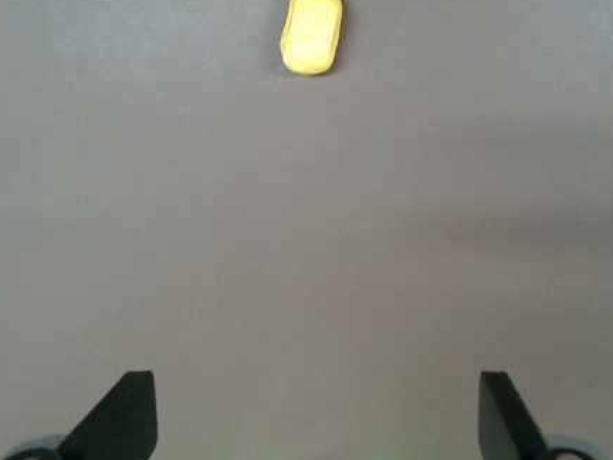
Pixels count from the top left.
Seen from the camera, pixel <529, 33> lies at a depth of 55.4 centimeters.
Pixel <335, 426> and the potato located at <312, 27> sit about 48.7 centimeters from each other.
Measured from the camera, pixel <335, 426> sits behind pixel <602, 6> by 17.9 centimeters.
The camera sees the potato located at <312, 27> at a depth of 53.1 centimeters.
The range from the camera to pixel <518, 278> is 63.2 centimeters.
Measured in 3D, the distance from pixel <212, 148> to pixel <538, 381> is 48.3 centimeters.
